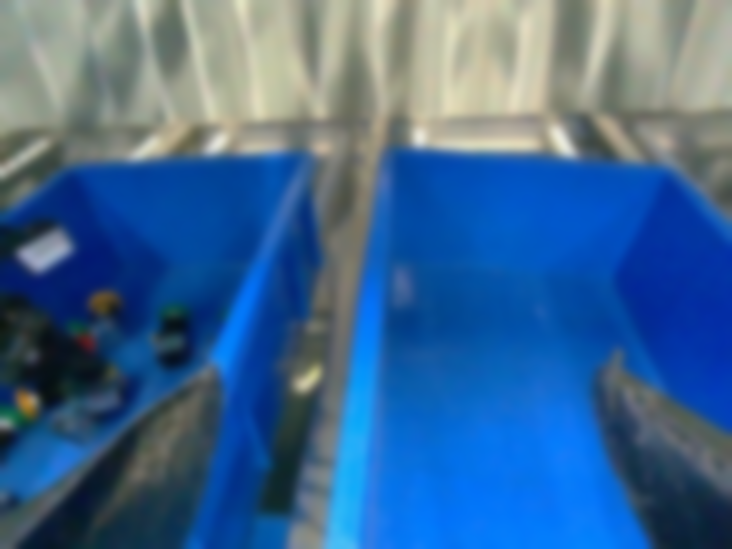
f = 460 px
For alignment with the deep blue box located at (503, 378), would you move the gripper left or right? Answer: right
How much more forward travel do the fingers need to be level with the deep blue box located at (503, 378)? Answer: approximately 31.3 cm
